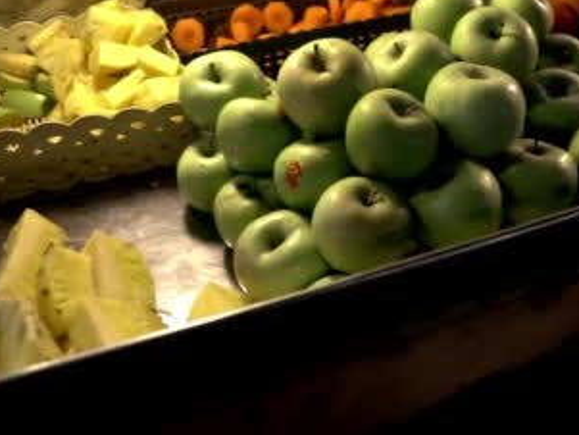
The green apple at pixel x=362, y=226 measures 2.9 inches across.
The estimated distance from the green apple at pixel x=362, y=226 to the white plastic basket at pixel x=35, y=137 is 11.9 inches.
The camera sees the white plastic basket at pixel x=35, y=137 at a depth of 33.2 inches.
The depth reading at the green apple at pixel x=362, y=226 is 28.7 inches.
